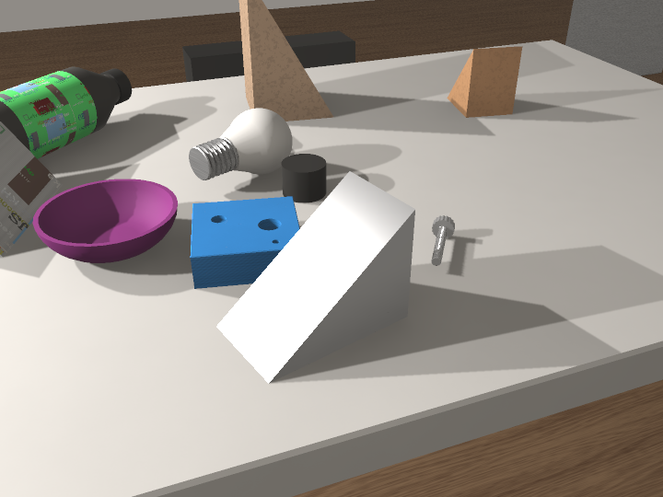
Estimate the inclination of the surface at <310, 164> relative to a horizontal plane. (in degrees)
0 degrees
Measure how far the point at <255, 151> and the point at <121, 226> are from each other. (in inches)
4.3 inches
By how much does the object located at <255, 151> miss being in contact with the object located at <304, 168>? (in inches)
0.4 inches
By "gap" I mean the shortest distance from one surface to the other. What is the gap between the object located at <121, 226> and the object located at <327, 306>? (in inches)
2.9 inches
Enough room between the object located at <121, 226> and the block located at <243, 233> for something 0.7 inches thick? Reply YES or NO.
NO
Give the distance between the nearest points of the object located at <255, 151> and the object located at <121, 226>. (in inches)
1.5 inches
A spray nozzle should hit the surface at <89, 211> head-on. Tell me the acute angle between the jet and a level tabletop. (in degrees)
44 degrees
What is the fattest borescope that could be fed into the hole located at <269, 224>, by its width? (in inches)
0.6 inches
